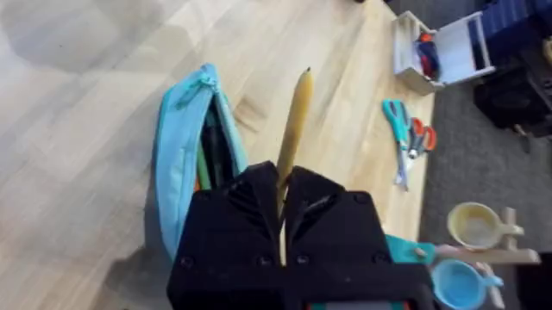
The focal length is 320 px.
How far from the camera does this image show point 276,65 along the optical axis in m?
0.51

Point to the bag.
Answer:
(185, 164)

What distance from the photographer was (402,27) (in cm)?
79.0

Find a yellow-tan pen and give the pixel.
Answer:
[293, 125]

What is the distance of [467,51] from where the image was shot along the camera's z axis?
72.7 centimetres

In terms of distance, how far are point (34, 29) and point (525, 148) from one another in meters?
4.34

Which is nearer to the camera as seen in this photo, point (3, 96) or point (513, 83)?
point (3, 96)

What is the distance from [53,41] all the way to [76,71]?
3.6cm

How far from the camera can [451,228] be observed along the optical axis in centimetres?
40.3

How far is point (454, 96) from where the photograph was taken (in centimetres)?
286.8

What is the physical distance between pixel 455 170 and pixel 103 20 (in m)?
2.71

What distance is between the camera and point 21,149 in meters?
0.28

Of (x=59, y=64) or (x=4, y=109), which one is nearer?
(x=4, y=109)

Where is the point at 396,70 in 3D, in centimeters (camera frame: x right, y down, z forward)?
(26.9, -18.6, 72.9)

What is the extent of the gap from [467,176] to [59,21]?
9.539 ft

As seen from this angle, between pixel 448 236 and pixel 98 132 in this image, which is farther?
pixel 448 236

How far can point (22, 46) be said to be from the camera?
30.8cm

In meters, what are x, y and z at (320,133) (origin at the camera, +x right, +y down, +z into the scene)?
(0.067, -0.029, 0.518)

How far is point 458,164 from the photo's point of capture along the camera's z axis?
2.56 m
